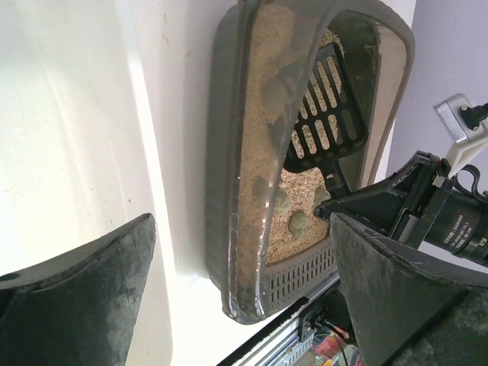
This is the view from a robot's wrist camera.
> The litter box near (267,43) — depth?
approximately 22.4 cm
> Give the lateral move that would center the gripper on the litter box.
1.9 cm right
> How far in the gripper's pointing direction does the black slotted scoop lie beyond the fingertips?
approximately 16.0 cm
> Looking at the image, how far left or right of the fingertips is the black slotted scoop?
9.1 cm right
